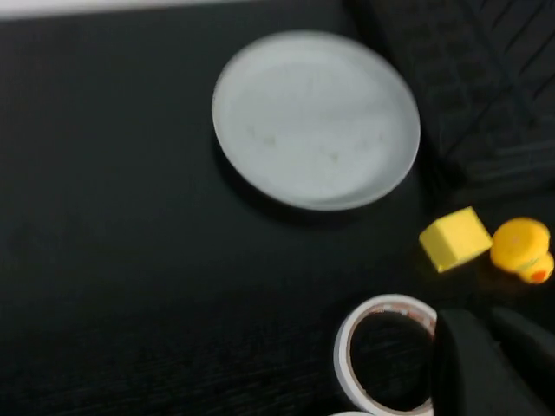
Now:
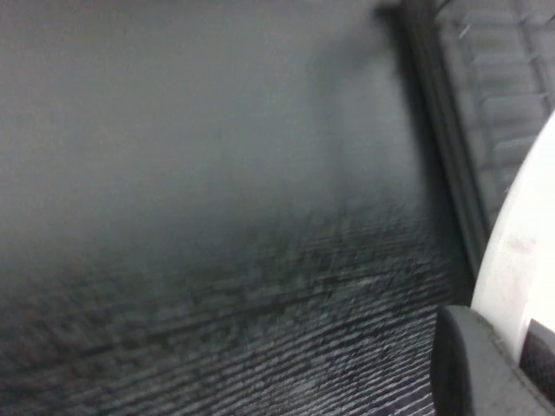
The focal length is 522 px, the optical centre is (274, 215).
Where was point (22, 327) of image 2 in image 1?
[117, 153]
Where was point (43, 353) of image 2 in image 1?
[127, 165]
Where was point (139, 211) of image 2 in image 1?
[179, 102]
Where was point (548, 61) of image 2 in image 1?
out of view
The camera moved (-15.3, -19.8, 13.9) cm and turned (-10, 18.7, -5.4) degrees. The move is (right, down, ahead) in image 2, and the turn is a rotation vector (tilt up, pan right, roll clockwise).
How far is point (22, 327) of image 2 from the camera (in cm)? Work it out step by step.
Same point in image 1: (117, 153)
Lens distortion: small
Corrected for the turn = (117, 153) rotated by (10, -18.7, 5.4) degrees = (-97, 9)
Shift in y = 9 - 327 = -318 px
Pixels from centre = 9 - 215 = -206 px
Depth = (focal length * move down - pixels from centre * move ahead) / shift = (522 * (-19.8) - (-206) * 13.9) / (-318) = (-10335.6 - (-2863.4)) / (-318) = -7472.2 / (-318) = 23.5 cm
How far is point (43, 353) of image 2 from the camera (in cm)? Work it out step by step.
Same point in image 1: (127, 165)
Lens distortion: small
Corrected for the turn = (127, 165) rotated by (10, -18.7, 5.4) degrees = (-83, 27)
Shift in y = 27 - 353 = -326 px
Pixels from centre = 27 - 215 = -188 px
Depth = (focal length * move down - pixels from centre * move ahead) / shift = (522 * (-19.8) - (-188) * 13.9) / (-326) = (-10335.6 - (-2613.2)) / (-326) = -7722.4 / (-326) = 23.7 cm
